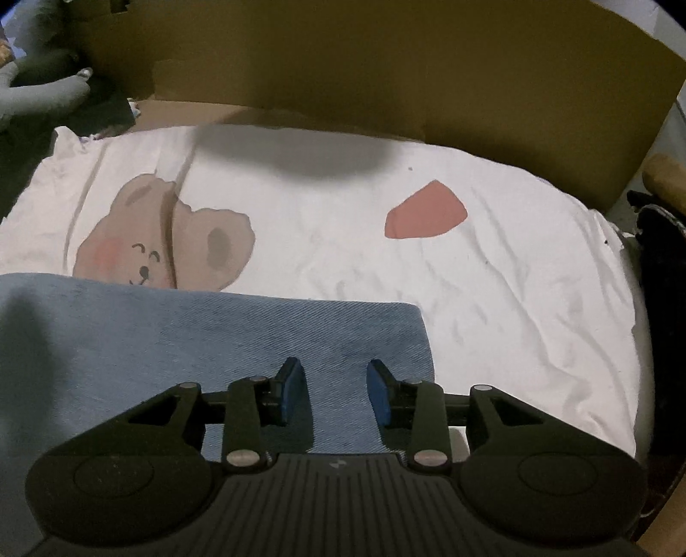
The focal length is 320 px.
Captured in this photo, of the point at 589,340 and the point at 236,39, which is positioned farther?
the point at 236,39

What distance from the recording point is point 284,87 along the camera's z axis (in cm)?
33.4

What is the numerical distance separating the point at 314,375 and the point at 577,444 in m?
0.12

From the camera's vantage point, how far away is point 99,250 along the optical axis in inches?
8.85

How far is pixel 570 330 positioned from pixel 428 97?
9.62 inches

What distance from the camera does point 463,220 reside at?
0.764 feet

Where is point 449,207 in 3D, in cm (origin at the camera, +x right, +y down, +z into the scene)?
(8.4, -6.9, 24.0)

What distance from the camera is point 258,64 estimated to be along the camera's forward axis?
320 millimetres

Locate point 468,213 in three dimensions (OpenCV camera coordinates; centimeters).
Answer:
(9.9, -6.4, 23.6)

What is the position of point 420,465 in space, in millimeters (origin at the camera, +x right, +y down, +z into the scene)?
(15, 34, 55)

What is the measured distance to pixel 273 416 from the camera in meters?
0.10

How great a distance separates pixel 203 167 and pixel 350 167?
143mm

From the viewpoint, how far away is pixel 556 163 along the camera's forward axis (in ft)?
0.79

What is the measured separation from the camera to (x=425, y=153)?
27.9 cm

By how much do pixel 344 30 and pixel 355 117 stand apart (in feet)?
0.34

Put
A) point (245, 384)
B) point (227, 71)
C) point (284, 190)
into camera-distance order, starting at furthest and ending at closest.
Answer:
point (227, 71) → point (284, 190) → point (245, 384)

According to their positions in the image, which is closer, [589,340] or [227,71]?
[589,340]

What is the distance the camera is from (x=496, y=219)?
0.23 metres

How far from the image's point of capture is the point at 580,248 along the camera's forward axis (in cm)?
21.0

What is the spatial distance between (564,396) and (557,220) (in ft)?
0.49

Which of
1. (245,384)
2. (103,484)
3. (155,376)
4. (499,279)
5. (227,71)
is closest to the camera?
(103,484)

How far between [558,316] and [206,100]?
1.739 feet
